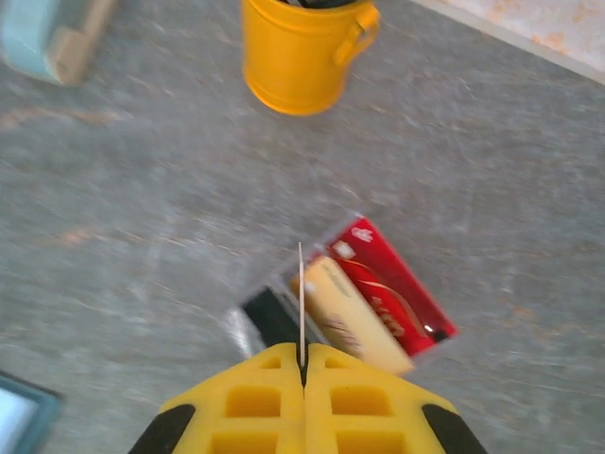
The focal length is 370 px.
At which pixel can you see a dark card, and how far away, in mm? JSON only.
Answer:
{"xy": [274, 317], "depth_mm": 235}

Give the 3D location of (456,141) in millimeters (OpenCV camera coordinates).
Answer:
(138, -76, 340)

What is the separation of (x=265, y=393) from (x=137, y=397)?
0.235 meters

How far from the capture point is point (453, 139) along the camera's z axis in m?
0.340

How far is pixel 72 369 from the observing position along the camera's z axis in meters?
0.257

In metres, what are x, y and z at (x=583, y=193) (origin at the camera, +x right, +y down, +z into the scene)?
(0.260, -0.029, 0.343)

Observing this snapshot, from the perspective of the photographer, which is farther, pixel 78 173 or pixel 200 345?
pixel 78 173

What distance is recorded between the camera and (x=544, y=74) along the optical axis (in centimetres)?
37.2

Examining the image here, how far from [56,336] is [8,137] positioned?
0.163 m

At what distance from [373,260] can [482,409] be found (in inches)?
6.21

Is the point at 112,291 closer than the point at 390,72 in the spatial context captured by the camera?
Yes

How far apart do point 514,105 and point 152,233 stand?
353 mm

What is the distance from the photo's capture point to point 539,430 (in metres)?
0.285

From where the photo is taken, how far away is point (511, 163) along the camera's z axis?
0.342m

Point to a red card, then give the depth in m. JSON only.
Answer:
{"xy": [397, 284], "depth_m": 0.236}

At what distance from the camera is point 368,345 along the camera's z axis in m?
0.234

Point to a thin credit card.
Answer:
(301, 284)

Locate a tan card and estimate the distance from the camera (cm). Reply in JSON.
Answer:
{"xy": [345, 317], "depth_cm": 23.9}

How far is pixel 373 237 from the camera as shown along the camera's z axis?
9.35 inches

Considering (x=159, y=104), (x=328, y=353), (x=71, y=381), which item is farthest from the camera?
(x=159, y=104)

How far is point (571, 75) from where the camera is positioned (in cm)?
37.6
